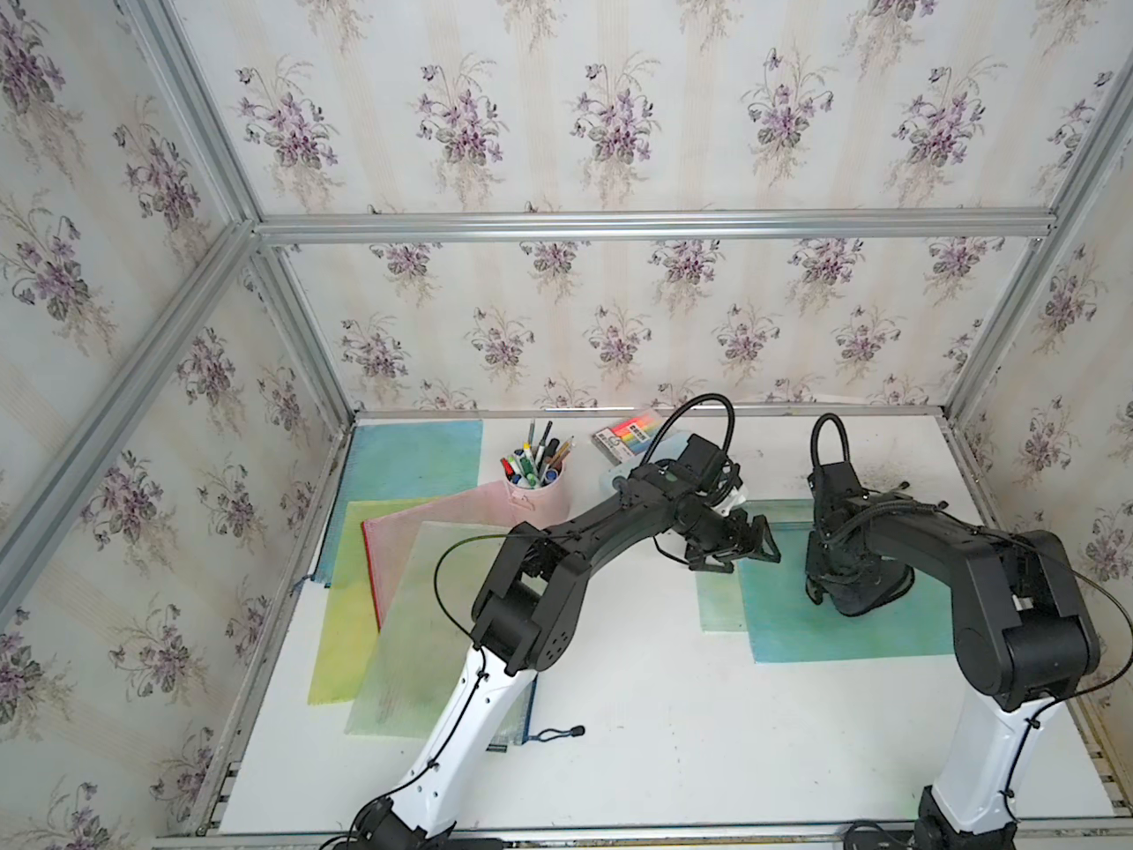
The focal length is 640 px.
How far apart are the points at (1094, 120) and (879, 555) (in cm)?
69.6
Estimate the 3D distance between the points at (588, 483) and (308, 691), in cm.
52.2
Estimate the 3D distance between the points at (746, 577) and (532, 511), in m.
0.350
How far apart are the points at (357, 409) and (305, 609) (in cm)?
43.9
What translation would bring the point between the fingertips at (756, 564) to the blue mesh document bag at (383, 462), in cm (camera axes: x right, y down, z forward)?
-63.7, -15.9, 18.1
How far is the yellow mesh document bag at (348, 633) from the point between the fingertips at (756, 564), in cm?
61.2
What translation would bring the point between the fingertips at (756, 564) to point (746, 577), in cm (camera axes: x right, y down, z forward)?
-1.1, 2.5, 3.0
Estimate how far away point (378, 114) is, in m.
0.868
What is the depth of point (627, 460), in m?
1.144
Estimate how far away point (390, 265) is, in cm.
104.1
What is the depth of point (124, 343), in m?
0.744
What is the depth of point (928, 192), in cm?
97.0
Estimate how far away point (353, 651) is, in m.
0.921
